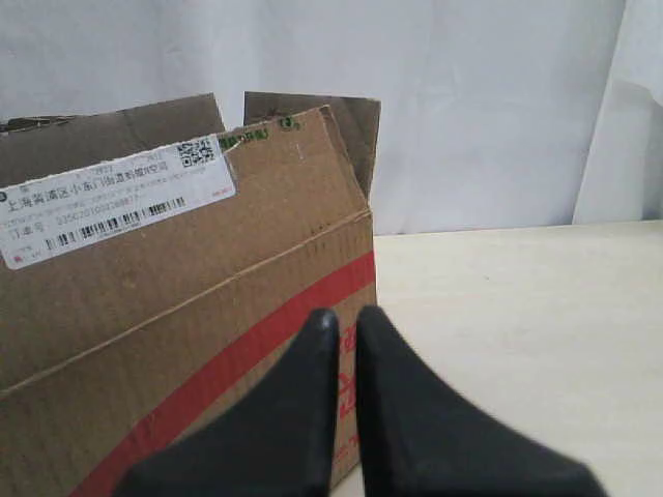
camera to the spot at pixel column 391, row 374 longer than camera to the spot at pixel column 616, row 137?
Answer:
No.
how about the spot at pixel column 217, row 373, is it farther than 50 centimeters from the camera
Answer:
No.
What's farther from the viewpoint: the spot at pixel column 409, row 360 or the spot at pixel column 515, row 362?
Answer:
spot at pixel column 515, row 362
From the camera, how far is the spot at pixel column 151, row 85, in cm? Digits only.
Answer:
59
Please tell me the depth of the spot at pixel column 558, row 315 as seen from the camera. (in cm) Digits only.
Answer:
50
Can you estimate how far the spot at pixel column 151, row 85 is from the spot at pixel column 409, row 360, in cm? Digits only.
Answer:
58
